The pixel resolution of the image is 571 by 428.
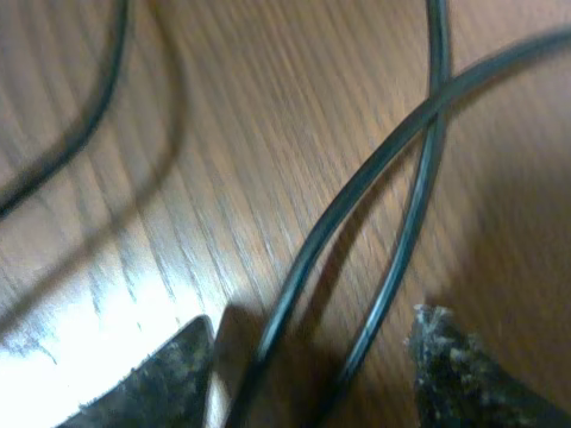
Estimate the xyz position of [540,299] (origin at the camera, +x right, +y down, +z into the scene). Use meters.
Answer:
(0.071, 0.024, 0.103)

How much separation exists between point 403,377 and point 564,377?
0.144 ft

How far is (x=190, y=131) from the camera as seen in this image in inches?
4.42

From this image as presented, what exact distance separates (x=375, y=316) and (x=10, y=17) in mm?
139

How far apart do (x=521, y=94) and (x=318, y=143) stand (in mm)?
63

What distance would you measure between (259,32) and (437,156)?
64 mm

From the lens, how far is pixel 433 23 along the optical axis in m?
0.115

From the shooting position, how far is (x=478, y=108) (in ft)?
0.365

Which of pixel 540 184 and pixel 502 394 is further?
pixel 540 184

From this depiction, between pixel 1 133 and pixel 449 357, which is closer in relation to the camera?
pixel 449 357

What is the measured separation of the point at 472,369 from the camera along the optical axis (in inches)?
2.54

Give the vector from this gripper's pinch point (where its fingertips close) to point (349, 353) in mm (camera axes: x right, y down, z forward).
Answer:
(12, 3, 7)

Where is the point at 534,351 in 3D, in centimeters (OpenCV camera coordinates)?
(6.8, 3.7, 10.1)

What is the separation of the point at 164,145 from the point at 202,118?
13 mm

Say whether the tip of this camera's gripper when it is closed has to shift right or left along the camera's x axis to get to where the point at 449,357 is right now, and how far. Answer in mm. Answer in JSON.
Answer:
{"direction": "right", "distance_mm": 26}

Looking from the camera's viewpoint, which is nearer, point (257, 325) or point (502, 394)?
point (502, 394)

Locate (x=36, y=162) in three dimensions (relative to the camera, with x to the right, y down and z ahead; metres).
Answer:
(-0.070, -0.015, 0.112)

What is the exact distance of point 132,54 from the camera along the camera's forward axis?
0.116 meters

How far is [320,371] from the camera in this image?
10.2 cm

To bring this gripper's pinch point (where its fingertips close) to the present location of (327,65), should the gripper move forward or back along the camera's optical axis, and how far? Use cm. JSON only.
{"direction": "forward", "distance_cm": 1.9}

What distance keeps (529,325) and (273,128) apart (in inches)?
3.55

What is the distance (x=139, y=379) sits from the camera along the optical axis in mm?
65

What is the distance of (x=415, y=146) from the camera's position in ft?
0.361

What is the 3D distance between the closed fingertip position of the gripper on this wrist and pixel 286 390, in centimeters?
1.4

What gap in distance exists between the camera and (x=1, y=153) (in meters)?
0.113
